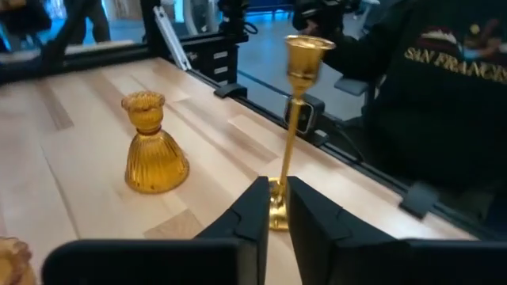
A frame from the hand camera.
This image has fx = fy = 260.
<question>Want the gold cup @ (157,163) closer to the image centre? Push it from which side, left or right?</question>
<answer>Left</answer>
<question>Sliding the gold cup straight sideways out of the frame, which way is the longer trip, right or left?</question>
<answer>Right</answer>
